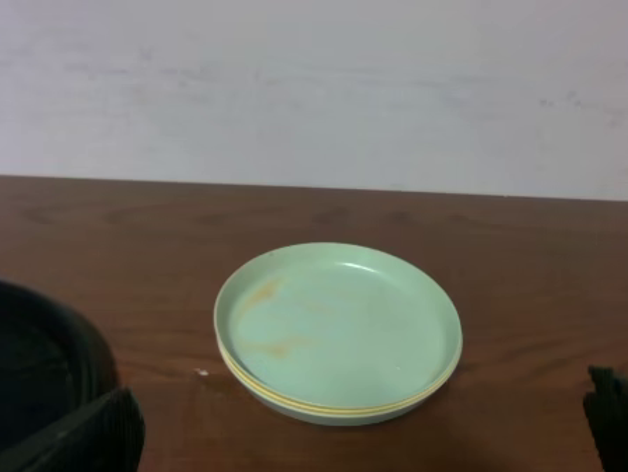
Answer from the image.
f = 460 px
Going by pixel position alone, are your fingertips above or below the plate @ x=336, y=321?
Below.
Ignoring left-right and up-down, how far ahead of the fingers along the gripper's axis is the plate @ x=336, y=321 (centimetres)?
~23.2 centimetres.
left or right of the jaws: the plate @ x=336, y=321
Left.
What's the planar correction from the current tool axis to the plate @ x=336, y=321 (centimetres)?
Left by 1.4 centimetres and down by 12.9 centimetres.
